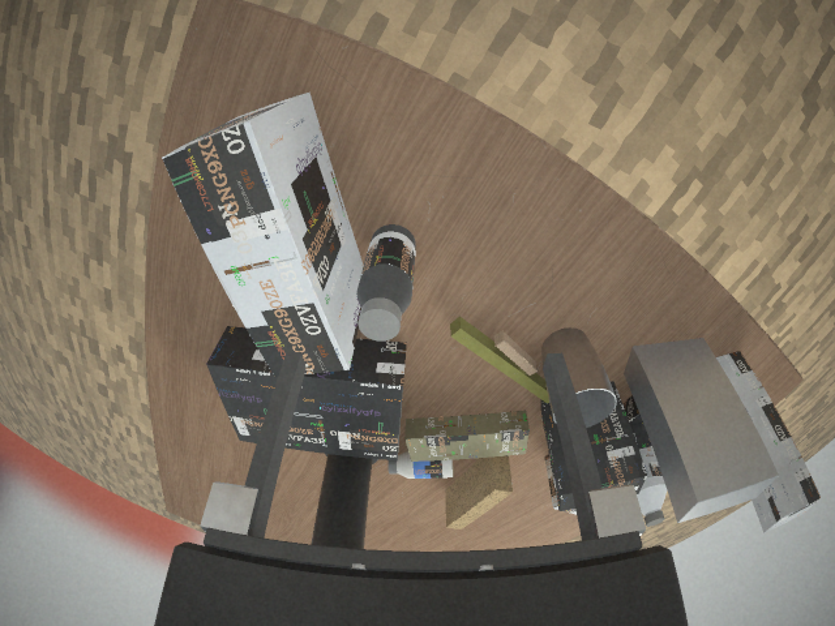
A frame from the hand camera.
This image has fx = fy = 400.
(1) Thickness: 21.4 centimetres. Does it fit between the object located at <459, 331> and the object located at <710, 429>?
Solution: no
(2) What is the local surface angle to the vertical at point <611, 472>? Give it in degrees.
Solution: 0°
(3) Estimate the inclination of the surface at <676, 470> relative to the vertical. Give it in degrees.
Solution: 0°
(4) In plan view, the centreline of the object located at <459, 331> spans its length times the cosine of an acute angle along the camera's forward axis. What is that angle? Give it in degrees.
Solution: 52°
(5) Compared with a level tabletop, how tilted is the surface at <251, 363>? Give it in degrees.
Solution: 89°
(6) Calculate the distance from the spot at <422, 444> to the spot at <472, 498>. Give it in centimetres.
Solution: 14.9 centimetres
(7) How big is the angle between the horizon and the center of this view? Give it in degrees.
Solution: 51°
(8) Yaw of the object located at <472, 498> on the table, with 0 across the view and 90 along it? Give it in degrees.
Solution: 69°
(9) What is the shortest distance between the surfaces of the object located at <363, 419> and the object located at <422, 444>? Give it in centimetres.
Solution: 0.7 centimetres
